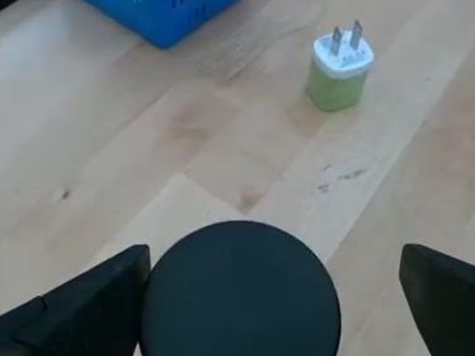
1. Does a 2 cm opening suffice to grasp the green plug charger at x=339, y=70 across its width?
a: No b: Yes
a: No
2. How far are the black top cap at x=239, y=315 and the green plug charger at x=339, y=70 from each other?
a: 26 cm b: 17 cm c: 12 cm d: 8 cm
b: 17 cm
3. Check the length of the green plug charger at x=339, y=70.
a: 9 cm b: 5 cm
b: 5 cm
